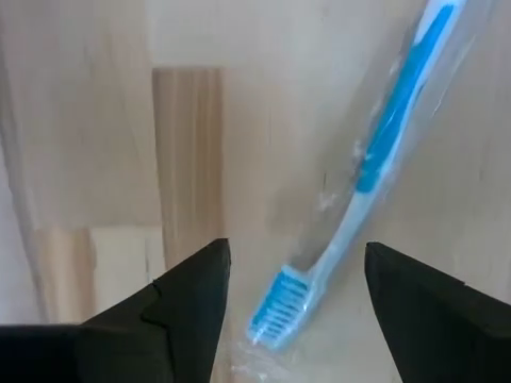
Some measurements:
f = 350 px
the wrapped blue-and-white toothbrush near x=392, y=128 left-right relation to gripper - Right.
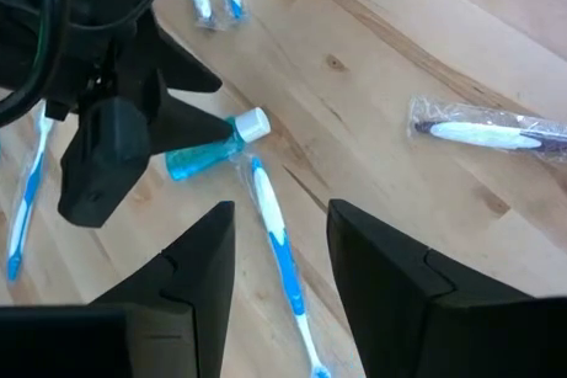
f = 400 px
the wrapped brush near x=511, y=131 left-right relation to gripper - Right.
